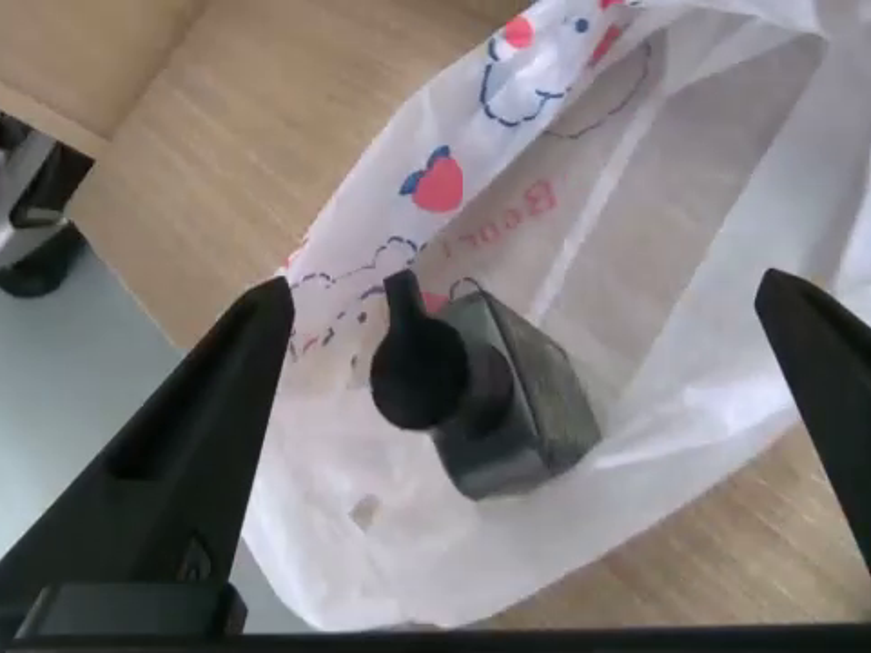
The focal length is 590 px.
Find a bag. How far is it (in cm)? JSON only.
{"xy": [665, 146], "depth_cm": 28.0}
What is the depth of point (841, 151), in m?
0.237
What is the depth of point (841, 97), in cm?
24.2
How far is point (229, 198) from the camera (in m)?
0.393
